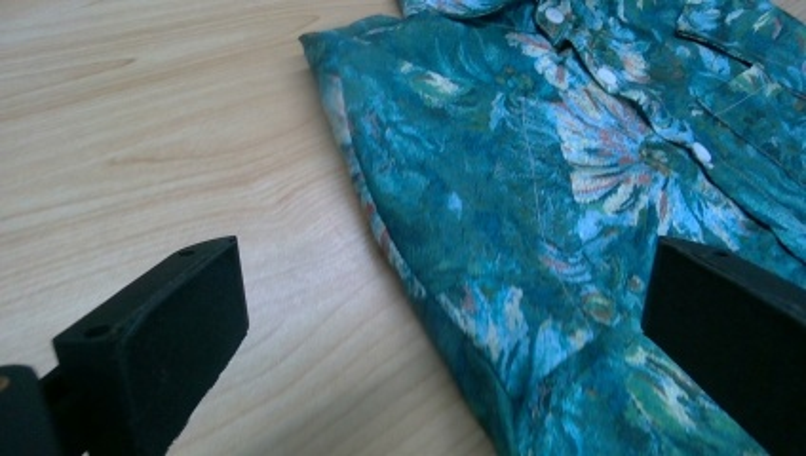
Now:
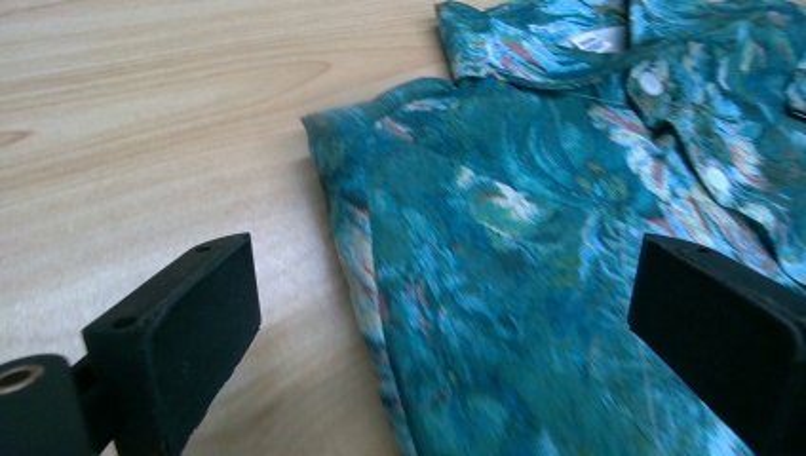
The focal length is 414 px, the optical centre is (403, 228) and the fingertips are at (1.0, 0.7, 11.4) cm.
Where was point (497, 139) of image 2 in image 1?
[432, 50]
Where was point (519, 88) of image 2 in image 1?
[449, 18]
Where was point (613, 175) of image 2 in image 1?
[522, 74]
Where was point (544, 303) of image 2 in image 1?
[461, 137]
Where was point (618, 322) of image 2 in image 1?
[518, 154]
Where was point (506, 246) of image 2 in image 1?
[434, 105]
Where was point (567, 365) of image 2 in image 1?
[475, 170]
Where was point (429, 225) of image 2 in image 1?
[379, 85]
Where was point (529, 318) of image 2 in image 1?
[449, 142]
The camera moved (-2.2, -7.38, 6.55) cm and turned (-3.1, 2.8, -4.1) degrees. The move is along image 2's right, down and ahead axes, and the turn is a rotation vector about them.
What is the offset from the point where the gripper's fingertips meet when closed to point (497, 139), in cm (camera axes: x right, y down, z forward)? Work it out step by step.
Same point in image 1: (432, 50)
Lens distortion: small
With the camera's turn undone = (432, 50) rotated by (3.1, -2.8, 4.1) degrees = (426, 25)
Parallax in y = 25 - 139 = -114 px
Pixels from centre = 25 - 228 = -203 px
Depth = (focal length × move down - pixels from centre × move ahead) / parallax = (414 × (-7.38) - (-203) × 6.55) / (-114) = (-3055.32 - (-1329.65)) / (-114) = -1725.67 / (-114) = 15.1 cm
Right of the camera = (x - centre x) × depth / focal length = (497 - 403) × 15.1 / 414 = 3.4 cm
Down from the camera = (y - centre y) × depth / focal length = (139 - 228) × 15.1 / 414 = -3.2 cm
Offset = (right, down, depth) - fingertips = (3.4, -3.2, 15.1) - (1.0, 0.7, 11.4) = (2.4, -3.9, 3.7) cm
Between the fingers? no
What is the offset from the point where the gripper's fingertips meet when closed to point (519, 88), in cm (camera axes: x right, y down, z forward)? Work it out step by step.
Same point in image 1: (449, 18)
Lens distortion: small
With the camera's turn undone = (449, 18) rotated by (3.1, -2.8, 4.1) degrees = (446, -7)
Parallax in y = -7 - 88 = -95 px
Pixels from centre = -7 - 228 = -235 px
Depth = (focal length × move down - pixels from centre × move ahead) / parallax = (414 × (-7.38) - (-235) × 6.55) / (-95) = (-3055.32 - (-1539.25)) / (-95) = -1516.07 / (-95) = 16.0 cm
Right of the camera = (x - centre x) × depth / focal length = (519 - 403) × 16.0 / 414 = 4.5 cm
Down from the camera = (y - centre y) × depth / focal length = (88 - 228) × 16.0 / 414 = -5.4 cm
Offset = (right, down, depth) - fingertips = (4.5, -5.4, 16.0) - (1.0, 0.7, 11.4) = (3.5, -6.1, 4.6) cm
Between the fingers? no
